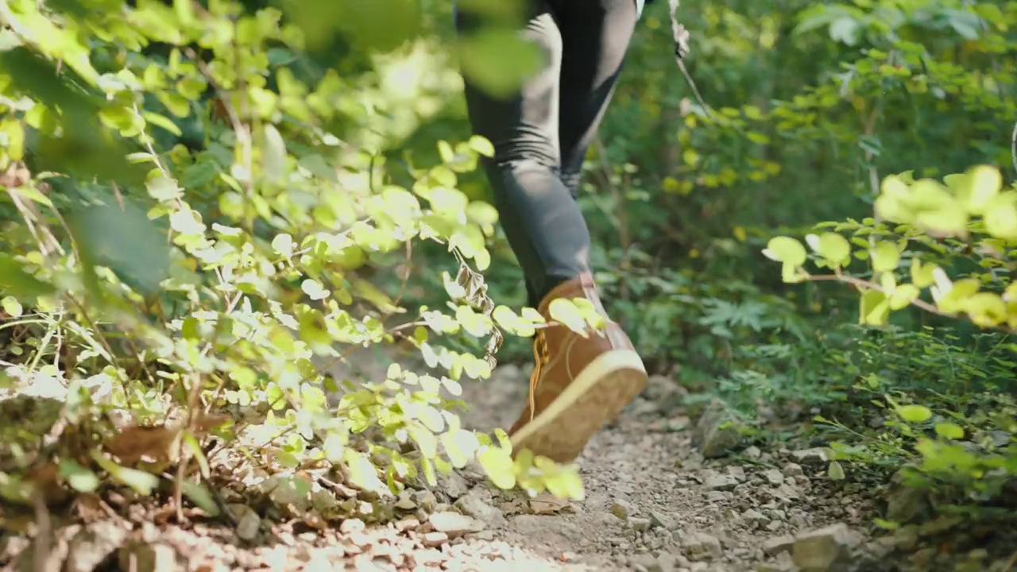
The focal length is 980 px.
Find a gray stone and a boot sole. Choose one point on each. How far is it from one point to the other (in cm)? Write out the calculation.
Gray stone: pixel (824, 549), depth ~ 102.9 cm
Boot sole: pixel (584, 407), depth ~ 121.0 cm
Gap in the image plane ~ 27.0 cm
Depth gap = 121.0 - 102.9 = 18.1 cm
Total distance = sqrt(gap in the image plane**2 + depth gap**2) = sqrt(27.0**2 + 18.1**2) = 32.5 cm
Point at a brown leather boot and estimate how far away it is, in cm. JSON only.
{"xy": [576, 382], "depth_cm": 120.2}
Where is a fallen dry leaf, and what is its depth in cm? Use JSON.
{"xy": [145, 445], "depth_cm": 101.0}
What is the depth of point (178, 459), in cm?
102.7
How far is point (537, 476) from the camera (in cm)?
98.8
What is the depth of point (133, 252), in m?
0.728
